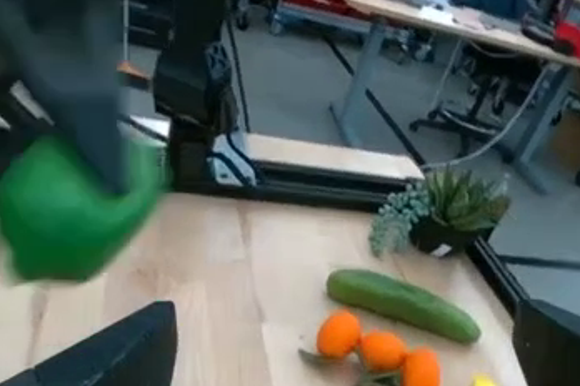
Forward distance along the gripper's pointing direction, fingertips to the cucumber at <365, 290>?
approximately 38.8 cm
What direction, left or right, puts the gripper in line with the cucumber at <365, 290>?
right
